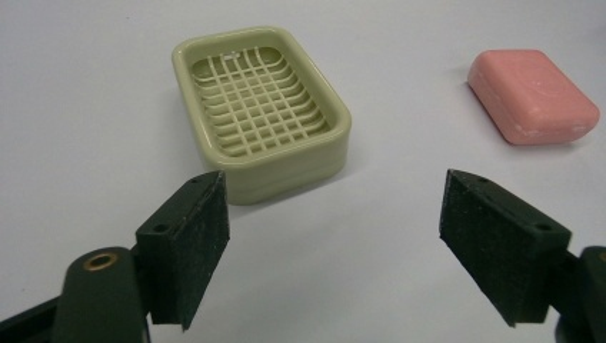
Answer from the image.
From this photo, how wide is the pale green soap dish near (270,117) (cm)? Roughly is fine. Around 8 cm across.
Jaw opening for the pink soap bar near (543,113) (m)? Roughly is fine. Roughly 0.08 m.
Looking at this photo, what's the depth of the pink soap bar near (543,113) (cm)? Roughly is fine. Depth: 19 cm.
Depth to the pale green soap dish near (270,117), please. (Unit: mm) Depth: 195 mm.
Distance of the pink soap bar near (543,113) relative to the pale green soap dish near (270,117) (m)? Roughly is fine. I get 0.17 m.
